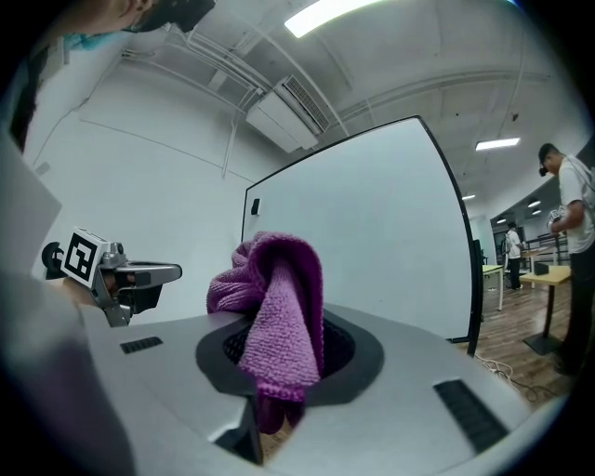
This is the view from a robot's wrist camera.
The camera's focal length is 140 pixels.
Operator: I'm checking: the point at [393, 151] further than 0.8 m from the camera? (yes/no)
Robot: no
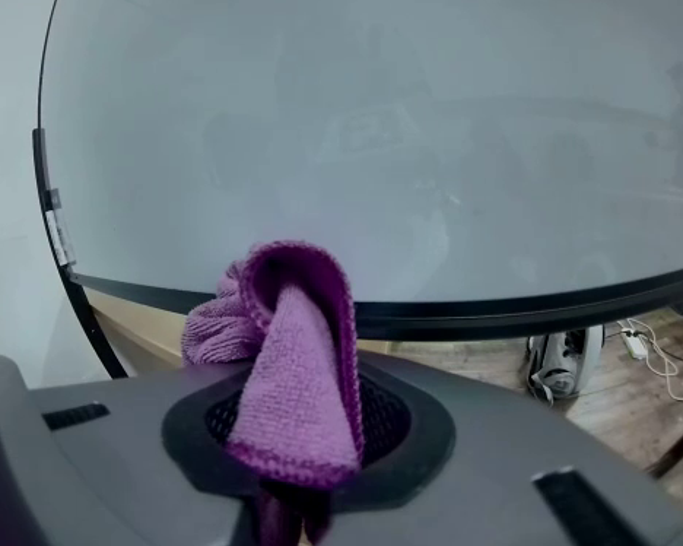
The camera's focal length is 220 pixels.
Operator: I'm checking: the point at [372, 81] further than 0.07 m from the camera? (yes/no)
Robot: yes
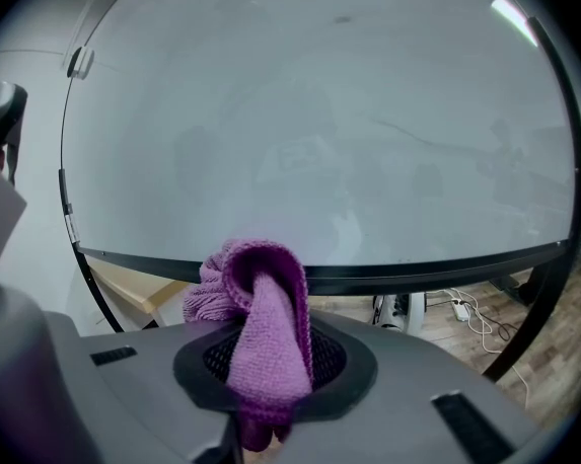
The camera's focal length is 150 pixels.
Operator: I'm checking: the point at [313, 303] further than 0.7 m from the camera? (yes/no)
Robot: yes
